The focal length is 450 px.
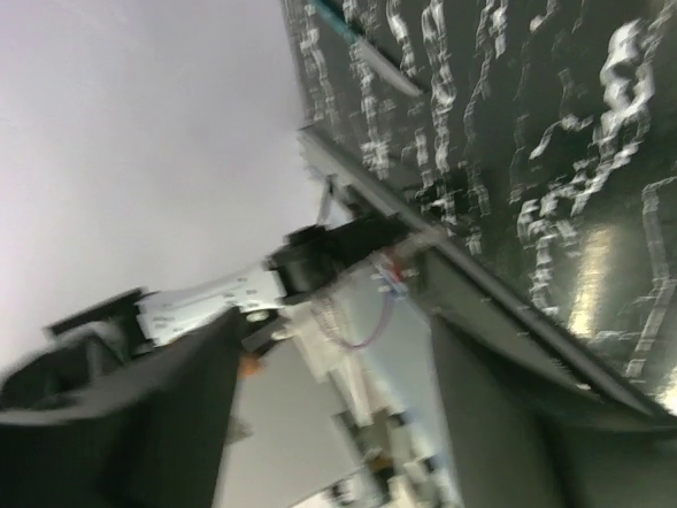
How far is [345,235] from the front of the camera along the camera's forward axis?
558 millimetres

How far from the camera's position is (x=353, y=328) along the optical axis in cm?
100.2

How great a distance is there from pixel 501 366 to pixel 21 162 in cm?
76.1

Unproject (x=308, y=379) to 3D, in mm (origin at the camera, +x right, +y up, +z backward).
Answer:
(-148, -621, -2214)

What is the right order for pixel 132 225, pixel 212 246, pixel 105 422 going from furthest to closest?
1. pixel 212 246
2. pixel 132 225
3. pixel 105 422

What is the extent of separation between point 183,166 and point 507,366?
0.737 meters

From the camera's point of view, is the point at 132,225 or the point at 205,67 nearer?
the point at 205,67

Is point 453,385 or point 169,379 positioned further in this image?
point 453,385

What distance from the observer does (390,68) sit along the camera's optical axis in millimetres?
419

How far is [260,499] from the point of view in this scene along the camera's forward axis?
2014mm

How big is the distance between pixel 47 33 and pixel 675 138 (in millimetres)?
694

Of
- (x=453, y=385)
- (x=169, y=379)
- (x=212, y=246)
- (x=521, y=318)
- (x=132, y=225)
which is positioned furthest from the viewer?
(x=212, y=246)

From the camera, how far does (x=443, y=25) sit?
326 millimetres

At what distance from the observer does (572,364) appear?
33.5 centimetres

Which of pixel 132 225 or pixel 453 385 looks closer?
pixel 453 385

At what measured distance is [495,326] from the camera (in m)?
0.414

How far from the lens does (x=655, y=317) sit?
249mm

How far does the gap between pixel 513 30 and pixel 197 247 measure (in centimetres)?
69.0

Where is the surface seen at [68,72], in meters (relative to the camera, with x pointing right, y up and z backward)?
(-0.370, 0.248, -0.616)

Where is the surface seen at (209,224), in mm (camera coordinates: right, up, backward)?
(-235, 53, -825)

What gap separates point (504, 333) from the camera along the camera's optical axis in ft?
1.335

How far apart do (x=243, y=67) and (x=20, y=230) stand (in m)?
0.431

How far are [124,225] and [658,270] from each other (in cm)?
75.1
